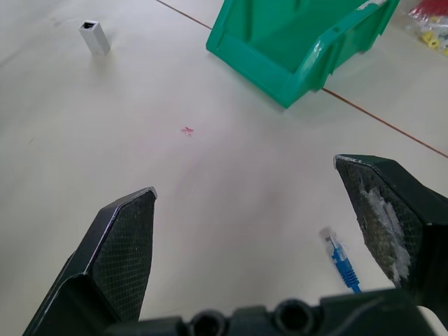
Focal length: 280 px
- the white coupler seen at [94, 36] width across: 2.4 centimetres
